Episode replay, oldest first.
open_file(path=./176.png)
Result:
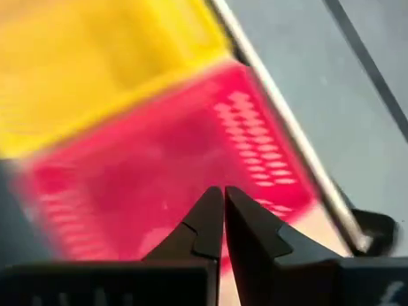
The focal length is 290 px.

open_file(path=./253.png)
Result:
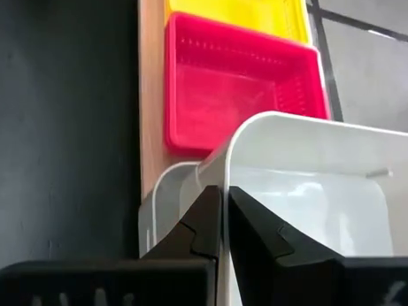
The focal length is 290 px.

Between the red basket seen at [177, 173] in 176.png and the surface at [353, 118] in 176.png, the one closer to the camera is the red basket seen at [177, 173] in 176.png.
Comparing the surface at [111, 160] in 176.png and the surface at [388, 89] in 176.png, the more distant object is the surface at [388, 89] in 176.png.
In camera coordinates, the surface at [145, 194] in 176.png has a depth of 22cm.
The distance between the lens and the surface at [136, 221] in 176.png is 22cm.
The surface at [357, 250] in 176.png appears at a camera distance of 30cm.
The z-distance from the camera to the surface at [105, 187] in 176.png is 21cm.
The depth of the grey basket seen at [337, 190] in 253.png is 19cm.
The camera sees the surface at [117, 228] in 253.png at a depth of 28cm.
